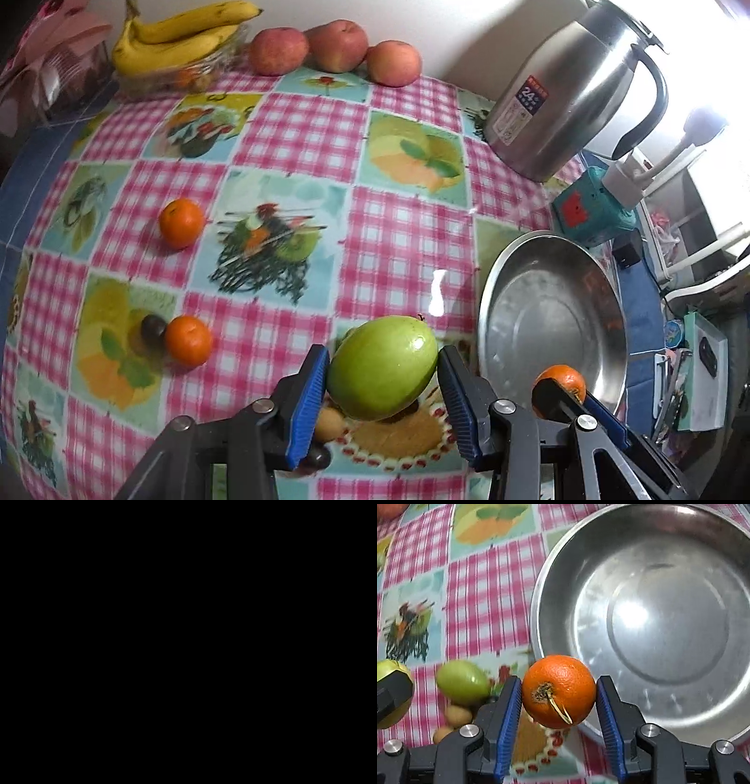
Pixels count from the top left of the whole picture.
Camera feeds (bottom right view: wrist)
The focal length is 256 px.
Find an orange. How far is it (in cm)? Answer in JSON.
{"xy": [558, 691], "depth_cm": 10.8}
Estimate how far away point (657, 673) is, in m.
0.198
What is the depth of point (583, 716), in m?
0.112
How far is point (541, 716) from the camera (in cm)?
11.0
